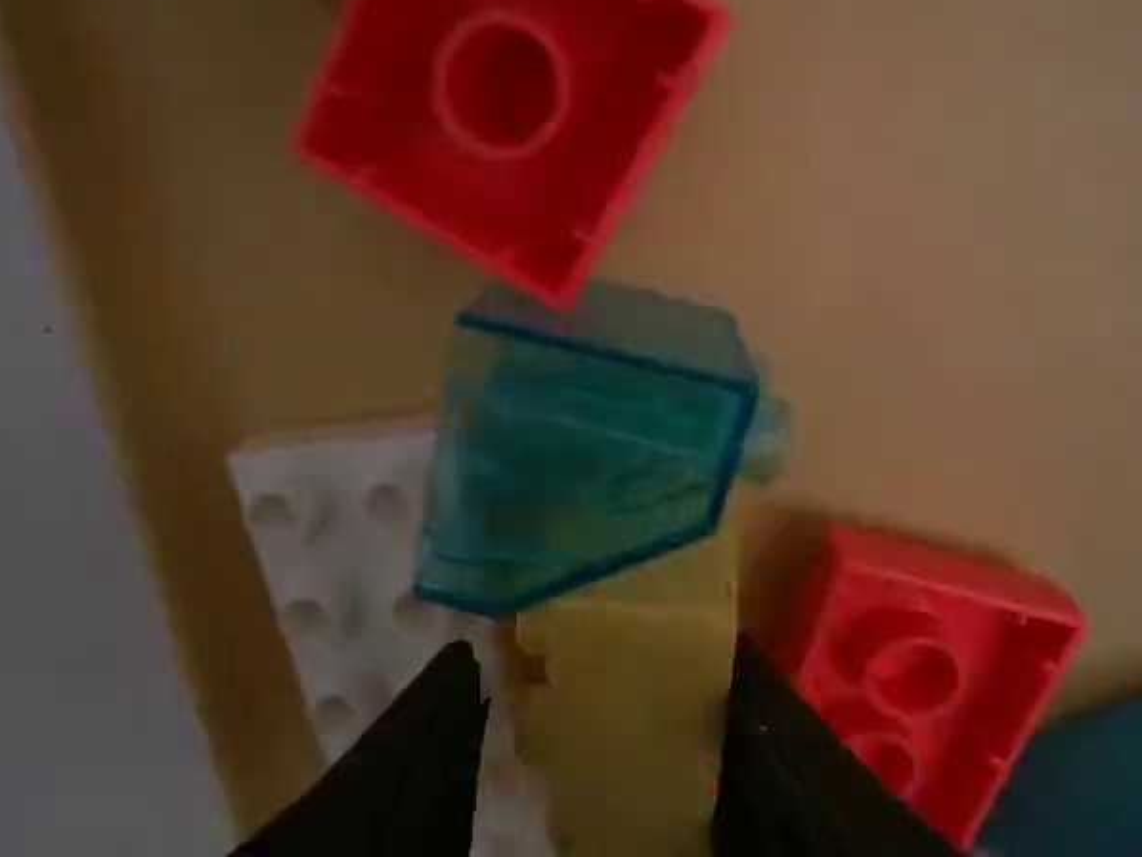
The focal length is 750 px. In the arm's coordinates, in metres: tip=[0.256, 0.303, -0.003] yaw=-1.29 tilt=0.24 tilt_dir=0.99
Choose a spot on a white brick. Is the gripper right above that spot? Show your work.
White brick: pixel (329, 551)
Where the gripper would land: (595, 676)
Gap right in the image: about -0.042 m
Gap up in the image: about 0.008 m
Image right, in the arm's axes = (cos(yaw), sin(yaw)) = (cos(-1.29), sin(-1.29)) = (0.277, -0.961)
Image up, in the arm's axes = (-sin(yaw), cos(yaw)) = (0.961, 0.277)
Move = gap right * image right + gap up * image up = -0.042 * (0.277, -0.961) + 0.008 * (0.961, 0.277) = (-0.004, 0.043) m
Goal = tip + move = (0.256, 0.303) + (-0.004, 0.043) = (0.252, 0.346) m
Length of the move = sqrt((-0.004)^2 + 0.043^2) = 0.043 m
Lined up (within 0.02 m)? 0.043 >= 0.02, so no
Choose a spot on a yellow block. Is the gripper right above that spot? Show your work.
Yellow block: pixel (628, 731)
Where the gripper would land: (595, 676)
Gap right in the image: about 0.005 m
Gap up in the image: about 0.003 m
Image right, in the arm's axes = (cos(yaw), sin(yaw)) = (cos(-1.29), sin(-1.29)) = (0.277, -0.961)
Image up, in the arm's axes = (-sin(yaw), cos(yaw)) = (0.961, 0.277)
Move = gap right * image right + gap up * image up = 0.005 * (0.277, -0.961) + 0.003 * (0.961, 0.277) = (0.004, -0.004) m
Goal = tip + move = (0.256, 0.303) + (0.004, -0.004) = (0.260, 0.299) m
Length of the move = sqrt(0.004^2 + (-0.004)^2) = 0.006 m
Lined up (within 0.02 m)? 0.006 < 0.02, so yes
